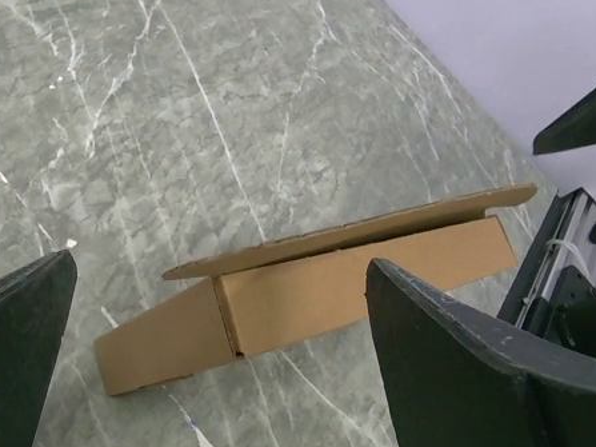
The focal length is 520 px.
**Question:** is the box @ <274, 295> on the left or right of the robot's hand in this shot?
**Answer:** Right

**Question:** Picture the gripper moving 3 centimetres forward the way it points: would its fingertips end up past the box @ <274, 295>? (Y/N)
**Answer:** Y

